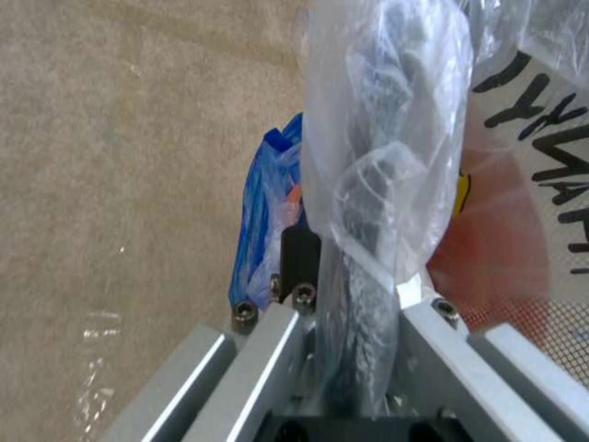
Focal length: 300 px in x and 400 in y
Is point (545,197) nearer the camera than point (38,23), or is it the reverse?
That's point (545,197).
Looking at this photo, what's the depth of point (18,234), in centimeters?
40.8 cm.
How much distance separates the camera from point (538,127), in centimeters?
The camera is 18.0 cm from point (538,127).
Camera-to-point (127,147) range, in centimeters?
It's about 50.1 cm away.
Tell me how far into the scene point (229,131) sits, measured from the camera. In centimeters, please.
It's about 57.7 cm away.
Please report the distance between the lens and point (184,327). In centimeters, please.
Somewhere near 44.1 cm.
